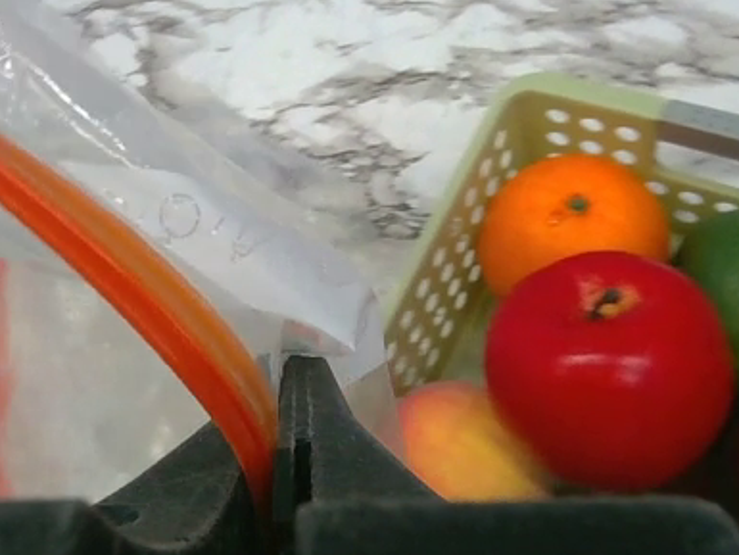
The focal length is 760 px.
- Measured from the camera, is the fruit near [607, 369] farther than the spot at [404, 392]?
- No.
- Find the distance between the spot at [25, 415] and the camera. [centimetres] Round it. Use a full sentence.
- Along the camera's viewing axis, the spot at [25, 415] is 38 centimetres out.
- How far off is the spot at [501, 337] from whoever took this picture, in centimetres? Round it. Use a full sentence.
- The spot at [501, 337] lies at roughly 26 centimetres from the camera.
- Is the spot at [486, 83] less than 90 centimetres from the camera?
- Yes.
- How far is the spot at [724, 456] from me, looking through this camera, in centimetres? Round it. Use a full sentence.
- Looking through the camera, the spot at [724, 456] is about 24 centimetres away.
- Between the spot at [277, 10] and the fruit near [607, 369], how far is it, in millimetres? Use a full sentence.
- From the fruit near [607, 369] to the spot at [277, 10] it is 347 millimetres.
